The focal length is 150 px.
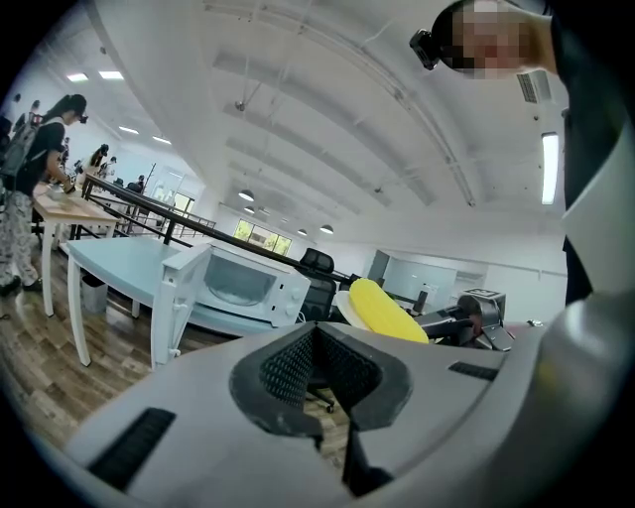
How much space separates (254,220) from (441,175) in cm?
653.9

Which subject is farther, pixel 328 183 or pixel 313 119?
pixel 328 183

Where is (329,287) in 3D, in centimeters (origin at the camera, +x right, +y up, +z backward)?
(12.3, -33.9, -141.9)

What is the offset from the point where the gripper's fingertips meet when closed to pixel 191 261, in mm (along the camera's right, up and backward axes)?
(-278, 33, -159)

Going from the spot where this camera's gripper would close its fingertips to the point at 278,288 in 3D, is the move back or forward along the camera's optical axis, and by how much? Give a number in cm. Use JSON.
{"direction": "forward", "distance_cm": 50.3}

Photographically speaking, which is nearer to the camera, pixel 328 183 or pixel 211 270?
pixel 211 270

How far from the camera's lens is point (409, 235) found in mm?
4320

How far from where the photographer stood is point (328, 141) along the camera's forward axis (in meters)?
2.96

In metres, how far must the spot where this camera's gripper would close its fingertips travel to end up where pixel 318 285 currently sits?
1.28

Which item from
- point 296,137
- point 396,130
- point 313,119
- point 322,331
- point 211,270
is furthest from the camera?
point 296,137

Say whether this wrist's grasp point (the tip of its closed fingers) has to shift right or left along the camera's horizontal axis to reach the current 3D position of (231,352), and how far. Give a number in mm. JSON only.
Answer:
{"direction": "left", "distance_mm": 52}

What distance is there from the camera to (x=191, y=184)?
13.118 ft

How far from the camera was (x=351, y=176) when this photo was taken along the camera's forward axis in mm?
3872

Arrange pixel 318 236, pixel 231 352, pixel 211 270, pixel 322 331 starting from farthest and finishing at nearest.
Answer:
pixel 318 236, pixel 211 270, pixel 322 331, pixel 231 352

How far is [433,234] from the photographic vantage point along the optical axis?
150.91 inches

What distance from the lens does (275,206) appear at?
6.18m

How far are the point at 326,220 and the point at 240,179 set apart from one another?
3866 millimetres

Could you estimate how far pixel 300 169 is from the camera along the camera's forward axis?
13.667 ft

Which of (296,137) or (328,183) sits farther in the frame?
(328,183)

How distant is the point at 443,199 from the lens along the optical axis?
3089 mm

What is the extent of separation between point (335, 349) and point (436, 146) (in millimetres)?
3160

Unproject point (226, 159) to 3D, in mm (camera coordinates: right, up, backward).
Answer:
(-2987, 3079, -4052)

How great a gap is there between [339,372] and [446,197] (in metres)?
4.54

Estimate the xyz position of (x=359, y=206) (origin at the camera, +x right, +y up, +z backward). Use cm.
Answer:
(153.3, 163.8, -517.5)

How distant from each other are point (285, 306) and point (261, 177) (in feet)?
17.62

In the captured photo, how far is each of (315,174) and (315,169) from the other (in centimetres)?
21.6

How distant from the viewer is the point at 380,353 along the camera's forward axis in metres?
0.06
